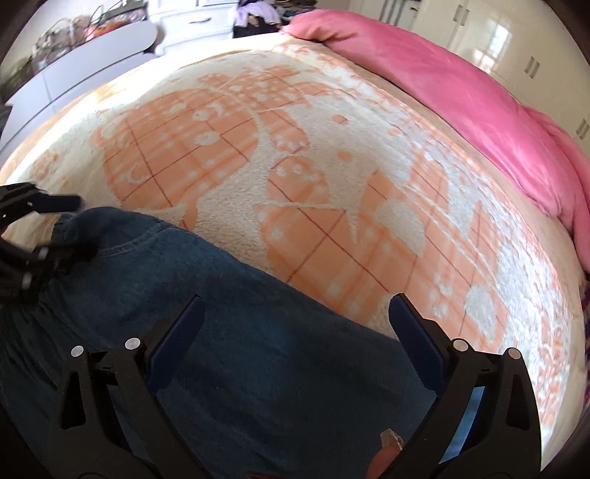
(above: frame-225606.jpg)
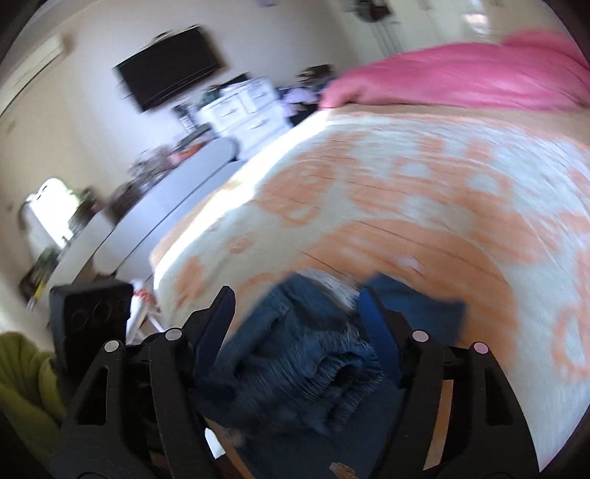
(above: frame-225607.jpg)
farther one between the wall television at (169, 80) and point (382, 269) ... the wall television at (169, 80)
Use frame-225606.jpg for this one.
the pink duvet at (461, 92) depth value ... 33.9 cm
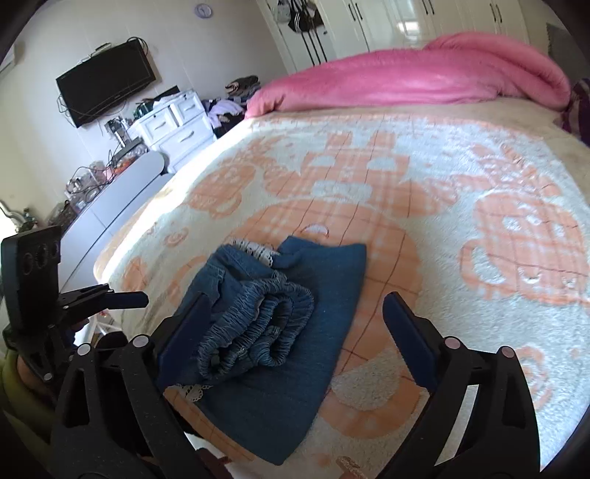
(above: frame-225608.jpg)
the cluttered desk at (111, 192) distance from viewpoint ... 102.1 cm
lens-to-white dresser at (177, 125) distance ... 137.7 cm
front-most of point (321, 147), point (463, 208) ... point (463, 208)
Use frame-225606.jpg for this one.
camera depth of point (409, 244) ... 18.4 cm
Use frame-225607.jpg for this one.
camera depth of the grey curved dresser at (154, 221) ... 118.0 cm
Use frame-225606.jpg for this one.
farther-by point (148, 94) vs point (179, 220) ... 9.2 cm
